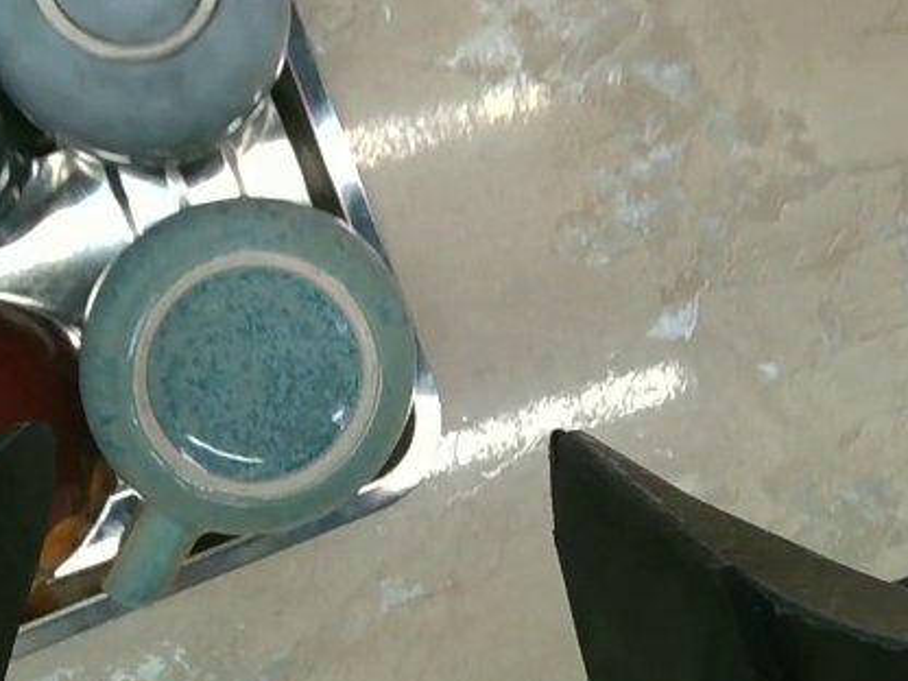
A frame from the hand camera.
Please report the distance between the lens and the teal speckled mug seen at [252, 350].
0.246 metres

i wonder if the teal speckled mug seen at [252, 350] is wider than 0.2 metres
no

